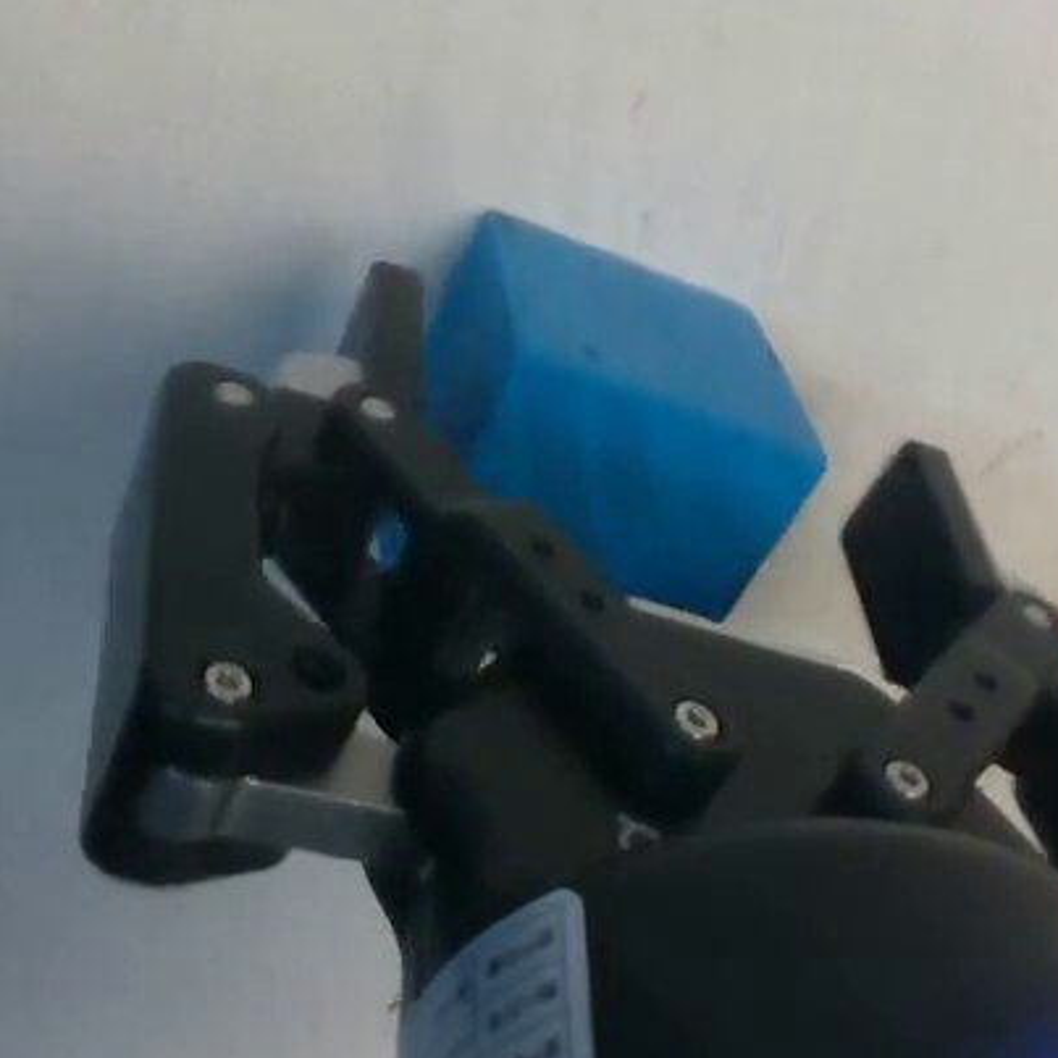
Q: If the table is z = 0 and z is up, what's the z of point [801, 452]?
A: 5.1 centimeters.
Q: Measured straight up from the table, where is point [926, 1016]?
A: 17.5 centimeters.
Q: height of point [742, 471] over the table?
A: 5.1 centimeters.
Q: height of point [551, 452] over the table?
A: 5.1 centimeters.
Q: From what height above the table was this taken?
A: 24.4 centimeters.
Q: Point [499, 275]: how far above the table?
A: 2.4 centimeters.
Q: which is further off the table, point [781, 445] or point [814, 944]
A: Point [814, 944].
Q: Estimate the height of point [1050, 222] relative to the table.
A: 0.0 centimeters.
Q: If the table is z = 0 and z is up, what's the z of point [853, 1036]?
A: 17.6 centimeters.
